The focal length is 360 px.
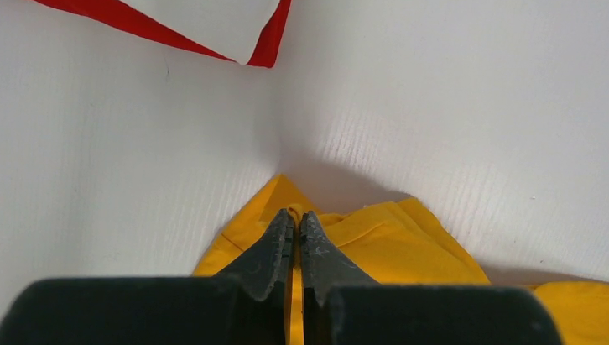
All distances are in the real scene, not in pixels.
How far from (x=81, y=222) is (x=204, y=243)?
8.6 cm

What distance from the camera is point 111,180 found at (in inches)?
9.52

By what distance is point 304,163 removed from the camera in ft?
0.808

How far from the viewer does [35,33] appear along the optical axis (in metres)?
0.219

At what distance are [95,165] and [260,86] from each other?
12.3cm

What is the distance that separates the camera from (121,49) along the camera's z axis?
223 mm

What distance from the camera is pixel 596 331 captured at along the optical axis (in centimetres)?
28.8

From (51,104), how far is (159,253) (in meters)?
0.121

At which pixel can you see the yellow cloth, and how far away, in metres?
(381,245), 0.237 metres

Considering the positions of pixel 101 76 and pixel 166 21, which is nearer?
pixel 166 21

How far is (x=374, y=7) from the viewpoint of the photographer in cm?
22.6

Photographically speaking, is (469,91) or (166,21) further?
(469,91)

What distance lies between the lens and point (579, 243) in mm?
273

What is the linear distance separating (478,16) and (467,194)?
0.119 metres

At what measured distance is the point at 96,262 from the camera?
10.02 inches

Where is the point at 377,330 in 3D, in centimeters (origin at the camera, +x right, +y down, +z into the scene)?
(0.6, 1.4, 3.2)

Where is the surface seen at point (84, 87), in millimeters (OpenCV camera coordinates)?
(-141, -54, 227)

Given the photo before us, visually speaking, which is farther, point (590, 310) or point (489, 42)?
point (590, 310)
